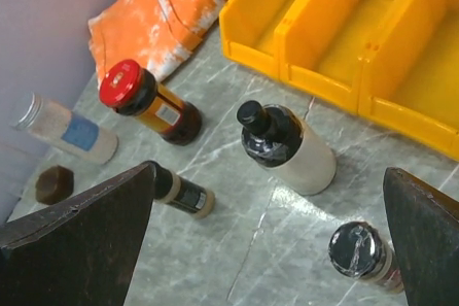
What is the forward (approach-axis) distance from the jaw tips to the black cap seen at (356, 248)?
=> Looks like 4.1cm.
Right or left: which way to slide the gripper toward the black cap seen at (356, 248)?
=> I'm going with right.
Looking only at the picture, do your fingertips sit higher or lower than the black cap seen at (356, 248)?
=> The fingertips are higher in the picture.
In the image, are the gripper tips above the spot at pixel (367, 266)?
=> Yes.
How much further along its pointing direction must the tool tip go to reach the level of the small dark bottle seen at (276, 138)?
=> Something like 14.8cm.
